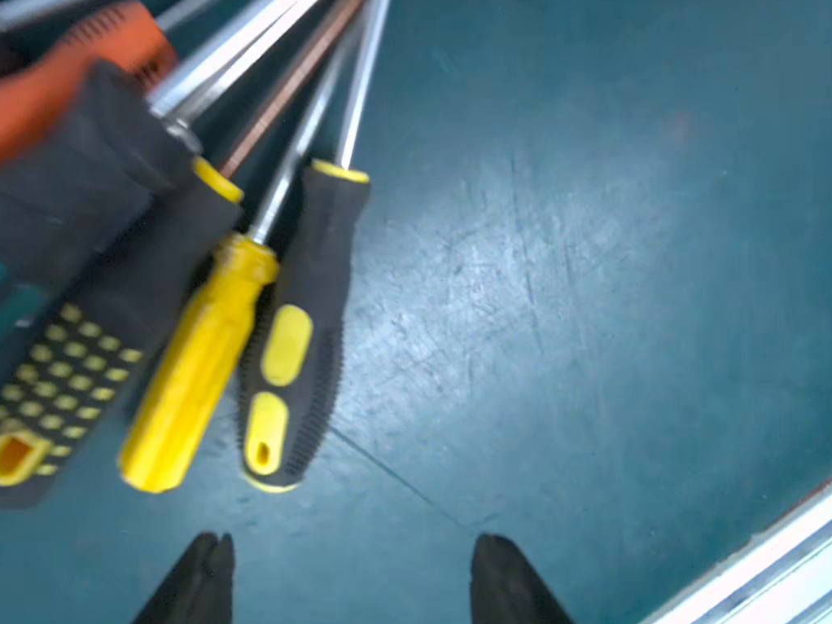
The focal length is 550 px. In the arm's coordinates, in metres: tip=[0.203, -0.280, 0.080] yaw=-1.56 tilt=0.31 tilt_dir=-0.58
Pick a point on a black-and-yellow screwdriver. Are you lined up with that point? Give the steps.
Black-and-yellow screwdriver: at (294, 358)
Going straight down, the gripper lands at: (323, 427)
Error right in the picture ≈ -0.007 m
Error up in the picture ≈ 0.019 m
Picture right, in the arm's axes = (cos(yaw), sin(yaw)) = (cos(-1.56), sin(-1.56)) = (0.011, -1.000)
Picture up, in the arm's axes = (-sin(yaw), cos(yaw)) = (1.000, 0.011)
Move = error right × picture right + error up × picture up = -0.007 × (0.011, -1.000) + 0.019 × (1.000, 0.011) = (0.019, 0.007) m
Target = tip + move = (0.203, -0.280) + (0.019, 0.007) = (0.222, -0.273) m
Length of the move = √(0.019² + 0.007²) = 0.02025 m
Lined up (within 0.02 m)? 0.02025 ≥ 0.02, so no
